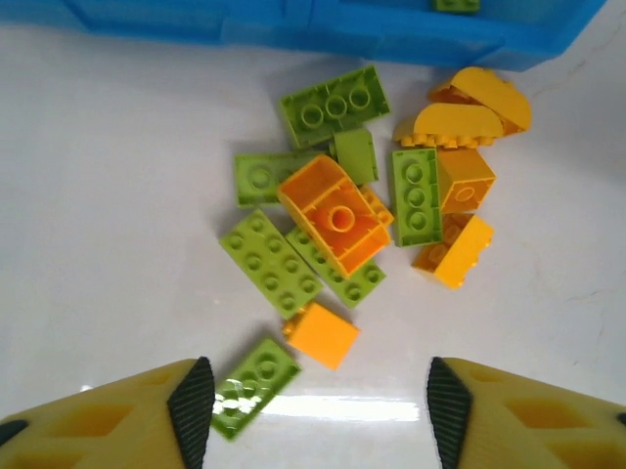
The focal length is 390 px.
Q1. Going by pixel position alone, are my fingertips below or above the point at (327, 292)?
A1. below

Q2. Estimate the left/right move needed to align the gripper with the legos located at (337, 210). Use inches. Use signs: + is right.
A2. 0.4

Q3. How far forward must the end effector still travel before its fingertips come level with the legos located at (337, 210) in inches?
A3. 4.5

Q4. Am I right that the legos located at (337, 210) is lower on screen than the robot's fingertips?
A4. no

